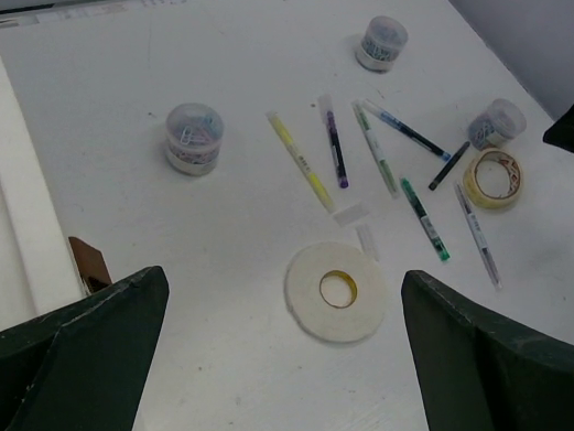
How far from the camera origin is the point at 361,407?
41.2cm

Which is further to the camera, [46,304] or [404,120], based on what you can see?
[404,120]

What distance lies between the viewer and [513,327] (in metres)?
0.090

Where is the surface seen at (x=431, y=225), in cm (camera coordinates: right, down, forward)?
(17.8, 1.2, 52.9)

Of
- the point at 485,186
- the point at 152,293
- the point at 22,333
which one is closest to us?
the point at 22,333

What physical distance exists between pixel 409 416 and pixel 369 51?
478 mm

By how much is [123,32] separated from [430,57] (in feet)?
1.503

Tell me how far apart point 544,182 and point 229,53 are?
19.19 inches

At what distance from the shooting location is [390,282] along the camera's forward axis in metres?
0.484

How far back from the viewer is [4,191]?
17.5 centimetres

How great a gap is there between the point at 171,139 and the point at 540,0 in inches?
26.01

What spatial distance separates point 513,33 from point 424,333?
32.28 inches

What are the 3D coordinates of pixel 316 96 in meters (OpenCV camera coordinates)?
(0.041, -0.160, 0.589)

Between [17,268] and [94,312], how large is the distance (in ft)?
0.295

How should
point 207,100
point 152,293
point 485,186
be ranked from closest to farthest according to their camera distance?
point 152,293 < point 207,100 < point 485,186

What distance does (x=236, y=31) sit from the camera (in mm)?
610

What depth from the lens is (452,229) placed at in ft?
1.773

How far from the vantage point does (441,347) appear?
10.7cm

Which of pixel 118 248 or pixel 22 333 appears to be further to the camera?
pixel 118 248

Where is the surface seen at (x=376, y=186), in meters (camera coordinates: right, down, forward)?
(0.112, -0.036, 0.543)

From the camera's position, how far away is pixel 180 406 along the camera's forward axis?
0.375 metres

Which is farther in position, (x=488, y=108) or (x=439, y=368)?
(x=488, y=108)

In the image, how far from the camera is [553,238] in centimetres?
57.7
